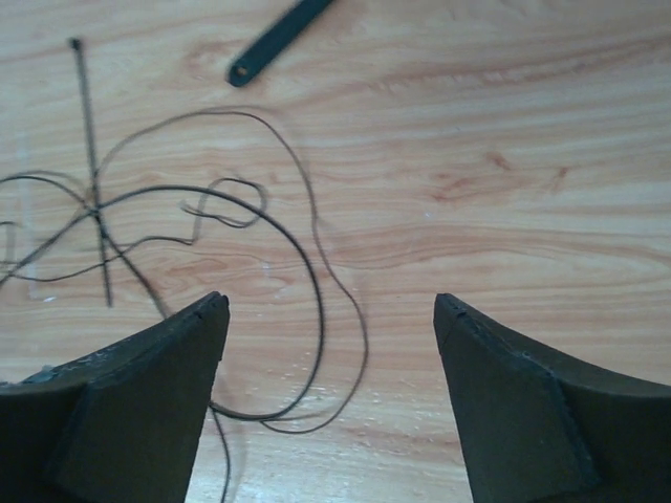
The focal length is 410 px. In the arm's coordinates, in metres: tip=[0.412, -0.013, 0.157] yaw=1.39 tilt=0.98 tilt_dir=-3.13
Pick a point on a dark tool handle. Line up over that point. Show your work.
Dark tool handle: at (295, 21)
Spot straight below the gripper: (378, 295)
Error right in the image ≈ -0.059 m
Error up in the image ≈ 0.208 m
Image right, in the arm's axes = (cos(yaw), sin(yaw)) = (cos(1.39), sin(1.39)) = (0.180, 0.984)
Image up, in the arm's axes = (-sin(yaw), cos(yaw)) = (-0.984, 0.180)
Move = error right × image right + error up × image up = -0.059 × (0.180, 0.984) + 0.208 × (-0.984, 0.180) = (-0.215, -0.021) m
New position = tip + move = (0.412, -0.013) + (-0.215, -0.021) = (0.197, -0.034) m
Length of the move = √((-0.215)² + (-0.021)²) = 0.216 m
Lined up to begin with (within 0.02 m)? 0.216 ≥ 0.02, so no
